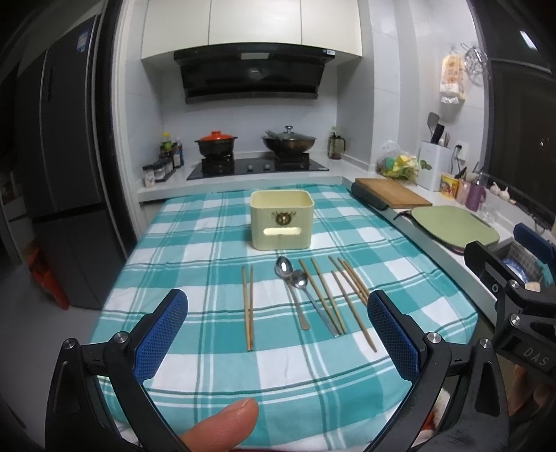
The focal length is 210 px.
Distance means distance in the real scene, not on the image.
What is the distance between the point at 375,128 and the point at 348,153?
33.9cm

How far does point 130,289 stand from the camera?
1.352 feet

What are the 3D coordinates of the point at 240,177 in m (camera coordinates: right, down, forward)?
(-0.169, -0.252, 0.992)

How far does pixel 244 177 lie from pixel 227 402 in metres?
0.916

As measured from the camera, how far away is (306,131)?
4.682 ft

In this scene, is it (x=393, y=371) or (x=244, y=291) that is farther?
(x=244, y=291)

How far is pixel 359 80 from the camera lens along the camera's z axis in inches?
39.36

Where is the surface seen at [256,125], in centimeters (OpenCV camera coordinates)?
(-13.7, -72.1, 135.0)

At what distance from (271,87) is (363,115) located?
60.1 centimetres

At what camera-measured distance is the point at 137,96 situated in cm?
76.2

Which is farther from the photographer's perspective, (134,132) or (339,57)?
(339,57)

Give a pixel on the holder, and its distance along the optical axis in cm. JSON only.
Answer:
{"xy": [281, 218], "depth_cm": 52.2}

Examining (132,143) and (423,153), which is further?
(423,153)

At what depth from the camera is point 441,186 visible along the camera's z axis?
0.847m

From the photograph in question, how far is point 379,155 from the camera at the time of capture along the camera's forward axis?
1054 millimetres

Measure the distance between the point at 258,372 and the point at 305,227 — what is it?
36.4cm

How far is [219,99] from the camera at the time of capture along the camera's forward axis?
121.3cm

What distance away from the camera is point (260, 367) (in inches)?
11.12
